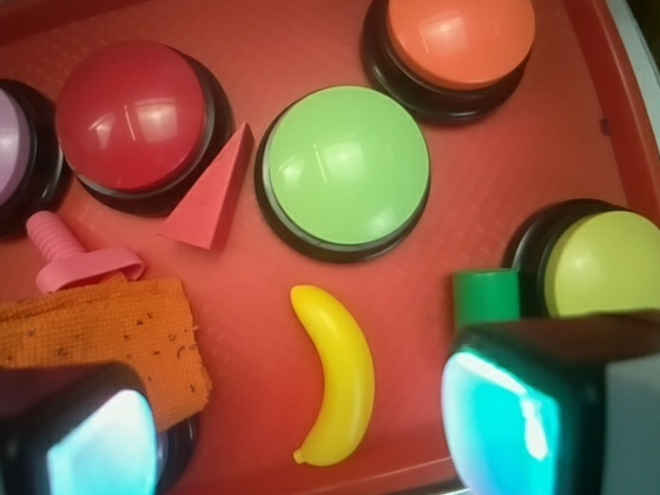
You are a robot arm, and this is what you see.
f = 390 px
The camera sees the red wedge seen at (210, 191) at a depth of 175 millimetres.
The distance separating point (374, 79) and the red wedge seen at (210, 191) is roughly 106 millimetres.
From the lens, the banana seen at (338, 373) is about 192 millimetres away.
